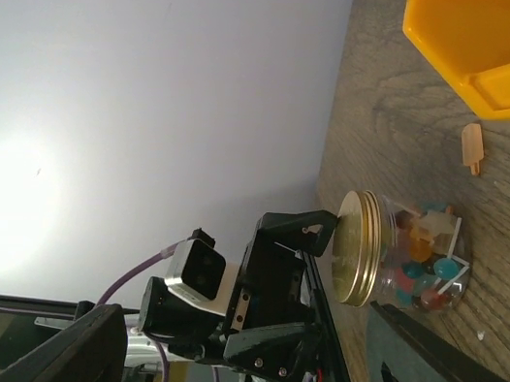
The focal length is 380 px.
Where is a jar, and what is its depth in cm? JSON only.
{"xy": [400, 254], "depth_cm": 24.9}
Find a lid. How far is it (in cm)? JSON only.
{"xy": [358, 232], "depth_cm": 24.9}
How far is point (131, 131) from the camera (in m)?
0.731
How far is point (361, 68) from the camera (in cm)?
50.7
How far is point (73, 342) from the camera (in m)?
0.070
